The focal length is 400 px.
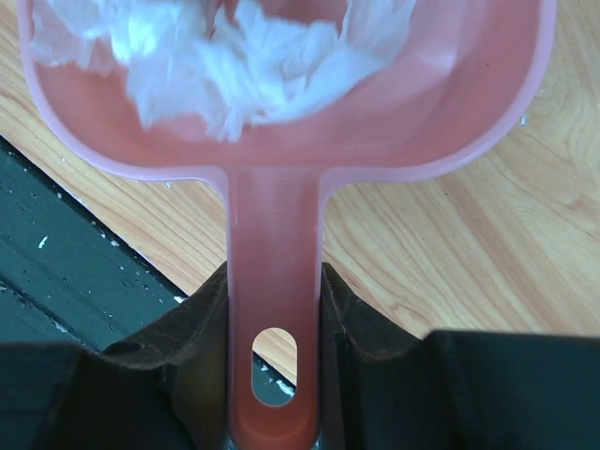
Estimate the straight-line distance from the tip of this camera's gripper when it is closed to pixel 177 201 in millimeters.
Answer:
54

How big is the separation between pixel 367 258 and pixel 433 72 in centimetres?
8.3

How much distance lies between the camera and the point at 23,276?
19.2 centimetres

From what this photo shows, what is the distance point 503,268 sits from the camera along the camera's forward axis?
182mm

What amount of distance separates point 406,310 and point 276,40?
0.438ft

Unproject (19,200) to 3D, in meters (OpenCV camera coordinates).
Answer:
(-0.128, -0.011, 0.175)

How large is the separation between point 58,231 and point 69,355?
17.0 cm

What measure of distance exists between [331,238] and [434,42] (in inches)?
3.37

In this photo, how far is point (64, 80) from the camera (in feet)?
0.366

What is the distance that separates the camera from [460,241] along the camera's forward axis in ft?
0.579

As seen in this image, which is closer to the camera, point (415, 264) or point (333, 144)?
point (333, 144)

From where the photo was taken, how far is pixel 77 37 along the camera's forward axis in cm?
11.4

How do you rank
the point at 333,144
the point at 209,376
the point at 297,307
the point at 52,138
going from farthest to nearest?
the point at 52,138 → the point at 333,144 → the point at 297,307 → the point at 209,376

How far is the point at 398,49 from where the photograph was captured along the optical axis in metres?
0.130

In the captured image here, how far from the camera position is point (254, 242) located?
0.112 m

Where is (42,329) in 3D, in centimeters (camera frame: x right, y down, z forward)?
(-13.7, 5.6, 20.5)

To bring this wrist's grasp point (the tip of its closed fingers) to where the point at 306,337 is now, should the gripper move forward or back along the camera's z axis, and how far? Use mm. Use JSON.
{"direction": "back", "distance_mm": 35}

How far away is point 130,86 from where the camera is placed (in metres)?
0.125

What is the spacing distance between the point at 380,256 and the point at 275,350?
7.6cm

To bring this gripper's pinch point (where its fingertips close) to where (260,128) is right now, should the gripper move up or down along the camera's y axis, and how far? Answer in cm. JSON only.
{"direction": "up", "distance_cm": 4.9}

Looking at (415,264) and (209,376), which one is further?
(415,264)

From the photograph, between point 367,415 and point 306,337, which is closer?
point 367,415

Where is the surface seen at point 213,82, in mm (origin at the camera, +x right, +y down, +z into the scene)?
(-28, -46, 128)

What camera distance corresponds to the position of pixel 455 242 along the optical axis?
0.177 meters

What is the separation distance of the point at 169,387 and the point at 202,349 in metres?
0.019

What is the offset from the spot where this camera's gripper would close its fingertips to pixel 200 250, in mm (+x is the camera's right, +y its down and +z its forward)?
(-31, -5, 36)

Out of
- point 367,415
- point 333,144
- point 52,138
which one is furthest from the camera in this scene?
point 52,138
